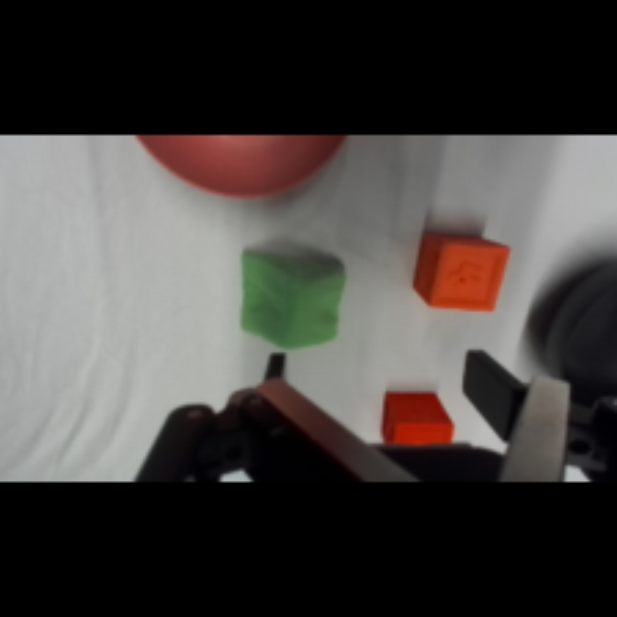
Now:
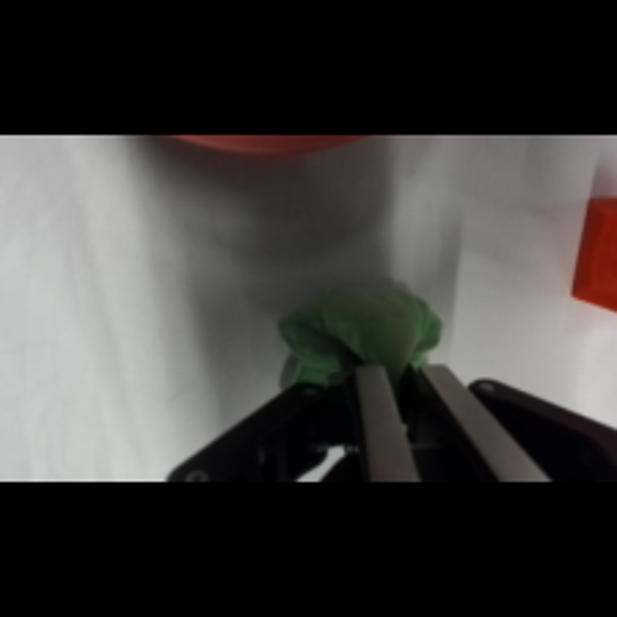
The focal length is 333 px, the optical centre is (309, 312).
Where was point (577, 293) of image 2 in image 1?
[415, 288]
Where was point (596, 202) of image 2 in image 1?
[426, 236]
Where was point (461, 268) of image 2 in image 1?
[347, 262]
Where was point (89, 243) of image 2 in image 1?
[147, 217]
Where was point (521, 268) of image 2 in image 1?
[383, 267]
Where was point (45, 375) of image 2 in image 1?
[112, 285]
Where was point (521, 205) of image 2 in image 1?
[383, 231]
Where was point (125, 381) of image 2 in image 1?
[154, 296]
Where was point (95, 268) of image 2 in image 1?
[148, 231]
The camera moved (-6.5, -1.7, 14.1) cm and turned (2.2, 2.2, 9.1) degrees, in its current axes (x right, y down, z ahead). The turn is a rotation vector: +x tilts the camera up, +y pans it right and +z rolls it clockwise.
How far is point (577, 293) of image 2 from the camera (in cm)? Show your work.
In image 1: (415, 288)
Lens distortion: small
With the camera's turn undone = (415, 288) rotated by (-2.2, -2.2, -9.1) degrees = (397, 286)
Parallax in x = 397 - 577 = -180 px
Pixels from centre = 397 - 309 = 88 px
Depth = (focal length * move right - pixels from centre * move ahead) / parallax = (333 * (-6.5) - 88 * 14.1) / (-180) = (-2164.5 - 1240.8) / (-180) = -3405.3 / (-180) = 18.9 cm
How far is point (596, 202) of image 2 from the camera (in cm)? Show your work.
In image 1: (426, 236)
Lens distortion: small
With the camera's turn undone = (426, 236) rotated by (-2.2, -2.2, -9.1) degrees = (399, 234)
Parallax in x = 399 - 596 = -197 px
Pixels from centre = 399 - 309 = 90 px
Depth = (focal length * move right - pixels from centre * move ahead) / parallax = (333 * (-6.5) - 90 * 14.1) / (-197) = (-2164.5 - 1269) / (-197) = -3433.5 / (-197) = 17.4 cm
